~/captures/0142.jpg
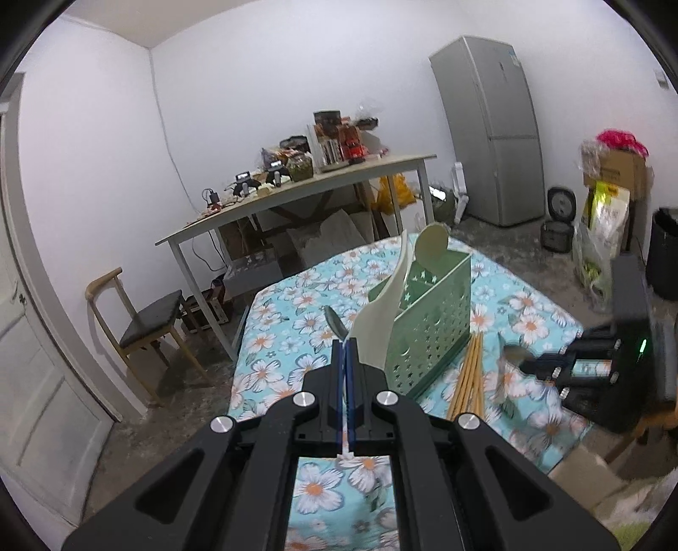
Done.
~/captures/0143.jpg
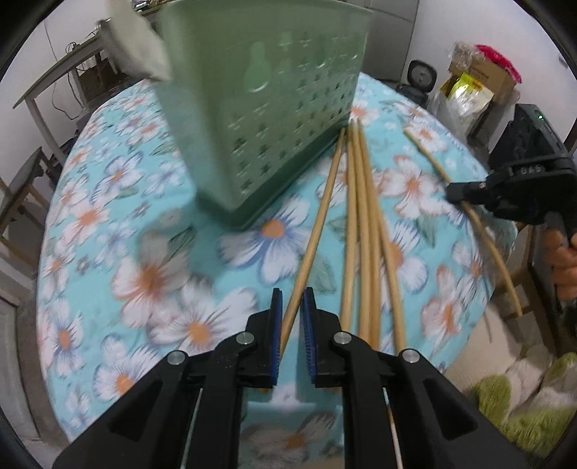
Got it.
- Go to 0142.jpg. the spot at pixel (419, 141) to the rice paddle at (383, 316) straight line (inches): 96.4
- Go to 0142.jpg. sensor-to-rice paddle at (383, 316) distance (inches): 6.0
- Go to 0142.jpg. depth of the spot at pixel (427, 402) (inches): 11.7
